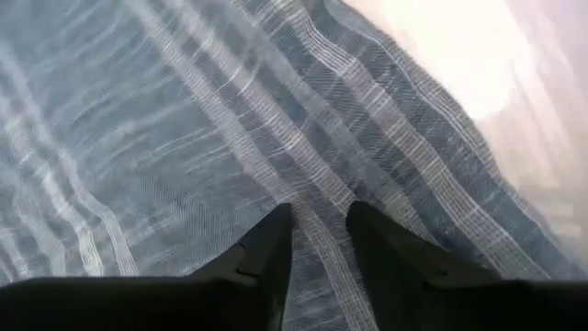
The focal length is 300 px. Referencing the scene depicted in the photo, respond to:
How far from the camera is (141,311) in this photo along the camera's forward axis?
0.035 meters
